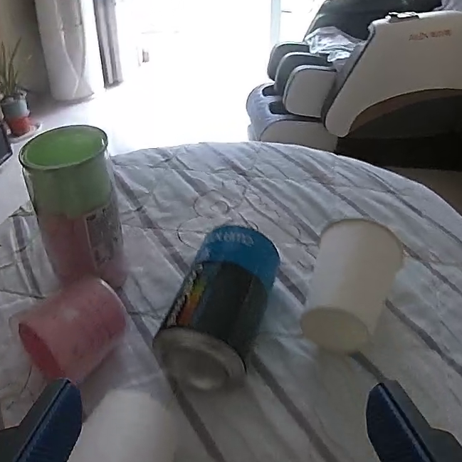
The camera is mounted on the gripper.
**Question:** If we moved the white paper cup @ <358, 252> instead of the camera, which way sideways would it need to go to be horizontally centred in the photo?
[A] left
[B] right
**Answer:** [A] left

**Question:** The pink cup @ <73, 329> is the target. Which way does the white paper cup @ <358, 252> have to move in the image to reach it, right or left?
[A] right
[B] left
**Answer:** [B] left

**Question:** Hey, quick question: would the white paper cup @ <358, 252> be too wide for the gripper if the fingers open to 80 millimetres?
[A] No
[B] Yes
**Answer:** [A] No

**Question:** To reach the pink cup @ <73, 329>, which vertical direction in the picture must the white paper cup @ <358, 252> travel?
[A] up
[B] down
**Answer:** [B] down

